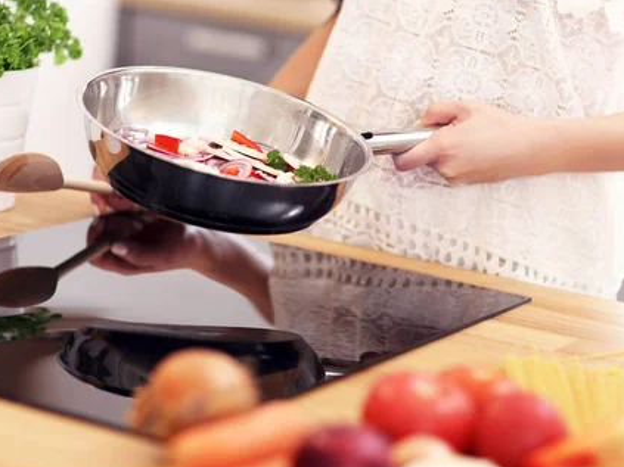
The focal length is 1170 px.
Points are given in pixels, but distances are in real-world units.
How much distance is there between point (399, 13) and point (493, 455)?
831mm

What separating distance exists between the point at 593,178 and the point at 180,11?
1.76 metres

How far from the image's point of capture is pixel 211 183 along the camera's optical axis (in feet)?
3.11

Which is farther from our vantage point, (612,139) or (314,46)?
(314,46)

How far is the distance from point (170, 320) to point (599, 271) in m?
0.59

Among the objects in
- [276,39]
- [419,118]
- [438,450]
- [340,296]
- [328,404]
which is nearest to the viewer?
[438,450]

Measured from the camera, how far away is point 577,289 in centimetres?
135

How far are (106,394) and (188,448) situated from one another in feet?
0.61

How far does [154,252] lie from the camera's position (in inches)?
45.8

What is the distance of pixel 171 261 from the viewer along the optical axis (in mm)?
1144

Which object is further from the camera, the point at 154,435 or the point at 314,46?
the point at 314,46

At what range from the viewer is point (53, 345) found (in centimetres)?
85

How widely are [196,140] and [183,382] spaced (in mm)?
496

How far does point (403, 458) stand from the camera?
0.59m

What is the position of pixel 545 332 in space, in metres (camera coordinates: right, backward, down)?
(0.20, -1.01, 0.09)

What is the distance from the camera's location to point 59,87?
2709mm

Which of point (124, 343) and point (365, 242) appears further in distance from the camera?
point (365, 242)

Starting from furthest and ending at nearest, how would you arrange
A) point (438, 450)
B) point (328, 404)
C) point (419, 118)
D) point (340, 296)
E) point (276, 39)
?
point (276, 39) → point (419, 118) → point (340, 296) → point (328, 404) → point (438, 450)

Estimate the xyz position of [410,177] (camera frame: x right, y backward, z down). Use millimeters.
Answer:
(115, -1358, -65)

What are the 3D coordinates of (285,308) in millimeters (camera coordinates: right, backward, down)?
(-23, -1023, 66)

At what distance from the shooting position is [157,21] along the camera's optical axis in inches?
116

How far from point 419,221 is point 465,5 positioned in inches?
10.0

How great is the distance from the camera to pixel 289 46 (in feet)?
9.14
